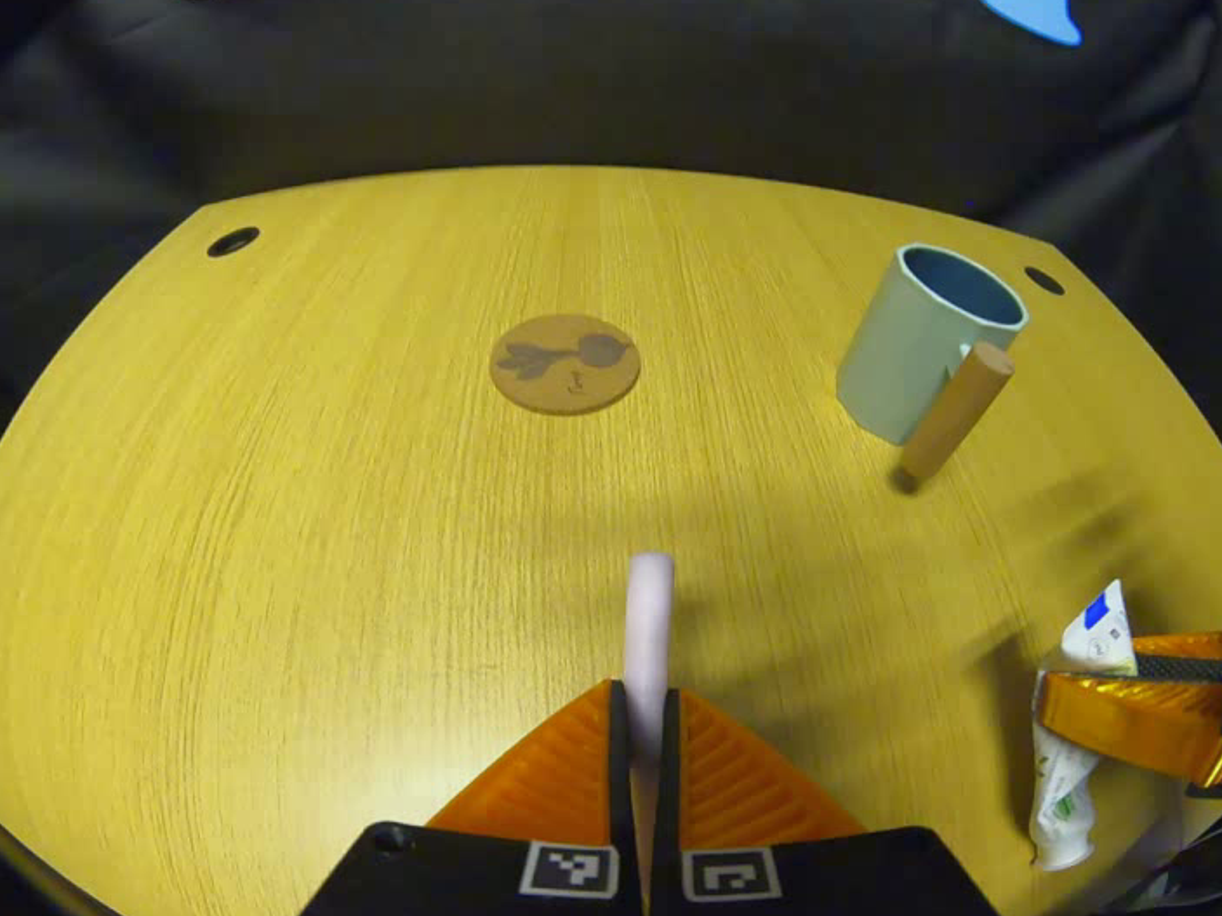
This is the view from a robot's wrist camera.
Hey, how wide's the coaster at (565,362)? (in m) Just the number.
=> 0.072
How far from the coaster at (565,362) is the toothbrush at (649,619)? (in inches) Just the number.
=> 6.5
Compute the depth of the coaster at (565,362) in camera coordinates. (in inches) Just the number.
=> 10.2
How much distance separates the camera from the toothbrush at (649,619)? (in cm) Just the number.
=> 13.4
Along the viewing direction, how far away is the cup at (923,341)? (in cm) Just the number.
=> 21.5
